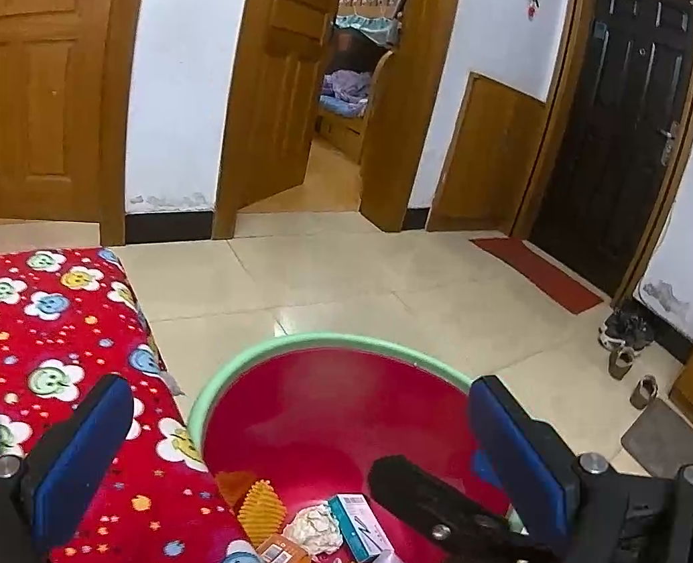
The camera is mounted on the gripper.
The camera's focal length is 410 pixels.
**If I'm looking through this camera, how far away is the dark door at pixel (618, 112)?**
188 cm

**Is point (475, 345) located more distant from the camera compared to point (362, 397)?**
yes

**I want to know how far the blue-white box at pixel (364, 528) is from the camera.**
41 cm

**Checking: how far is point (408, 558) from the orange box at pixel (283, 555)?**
14 cm

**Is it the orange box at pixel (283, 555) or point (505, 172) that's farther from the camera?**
point (505, 172)

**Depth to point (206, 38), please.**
116 cm

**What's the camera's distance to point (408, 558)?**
38 cm

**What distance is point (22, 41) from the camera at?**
98 cm

